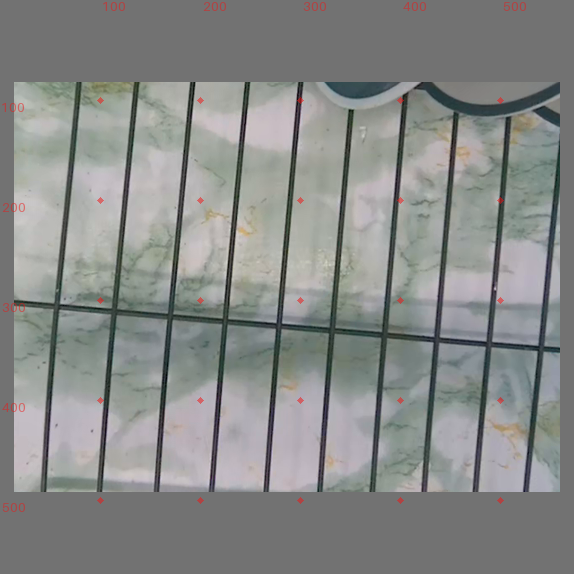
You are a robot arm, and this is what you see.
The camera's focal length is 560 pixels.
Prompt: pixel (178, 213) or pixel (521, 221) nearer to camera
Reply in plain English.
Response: That's pixel (178, 213).

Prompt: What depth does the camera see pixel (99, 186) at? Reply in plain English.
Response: About 26.8 centimeters.

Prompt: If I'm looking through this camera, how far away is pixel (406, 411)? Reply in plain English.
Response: Maybe 31.3 centimeters.

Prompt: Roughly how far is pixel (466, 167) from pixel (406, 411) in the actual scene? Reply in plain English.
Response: My estimate is 12.4 centimeters.

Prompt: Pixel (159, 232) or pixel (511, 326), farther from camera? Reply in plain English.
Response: Pixel (511, 326), by depth.

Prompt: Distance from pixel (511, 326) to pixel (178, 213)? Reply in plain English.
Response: Roughly 18.5 centimeters.

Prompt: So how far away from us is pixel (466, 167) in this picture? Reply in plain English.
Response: 31.0 centimeters.

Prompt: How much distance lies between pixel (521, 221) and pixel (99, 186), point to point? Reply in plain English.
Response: Around 22.2 centimeters, point to point.

